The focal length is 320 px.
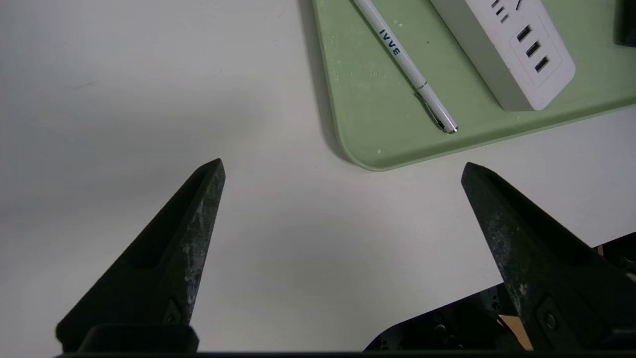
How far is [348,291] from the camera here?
0.862 feet

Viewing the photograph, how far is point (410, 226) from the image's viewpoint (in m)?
0.27

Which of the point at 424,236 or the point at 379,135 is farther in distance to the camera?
the point at 424,236

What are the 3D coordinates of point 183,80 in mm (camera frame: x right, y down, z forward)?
(-86, -65, 204)

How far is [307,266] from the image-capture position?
24.9cm

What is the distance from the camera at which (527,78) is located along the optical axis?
23.8cm

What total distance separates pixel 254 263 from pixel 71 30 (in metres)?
0.18

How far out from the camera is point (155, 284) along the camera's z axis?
70 millimetres

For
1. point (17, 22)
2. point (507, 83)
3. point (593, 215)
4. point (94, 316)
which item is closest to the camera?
point (94, 316)

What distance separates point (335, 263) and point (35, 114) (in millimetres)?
219

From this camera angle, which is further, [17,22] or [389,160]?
[389,160]

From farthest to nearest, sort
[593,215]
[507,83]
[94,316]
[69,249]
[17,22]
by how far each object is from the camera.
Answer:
[593,215], [507,83], [69,249], [17,22], [94,316]

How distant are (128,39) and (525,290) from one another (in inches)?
9.13

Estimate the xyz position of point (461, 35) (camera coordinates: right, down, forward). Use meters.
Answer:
(0.109, -0.111, 0.242)

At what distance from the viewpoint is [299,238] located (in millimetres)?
244

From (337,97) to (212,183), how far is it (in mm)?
147

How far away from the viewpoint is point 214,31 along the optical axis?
0.671 feet

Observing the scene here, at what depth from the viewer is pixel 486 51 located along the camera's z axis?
0.778 ft

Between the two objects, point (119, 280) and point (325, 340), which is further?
point (325, 340)

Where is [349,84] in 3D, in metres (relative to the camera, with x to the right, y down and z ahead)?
(0.023, -0.070, 0.233)

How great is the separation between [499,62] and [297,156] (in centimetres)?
16.5

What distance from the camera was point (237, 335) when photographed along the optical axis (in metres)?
0.24

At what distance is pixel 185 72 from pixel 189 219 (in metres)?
0.15
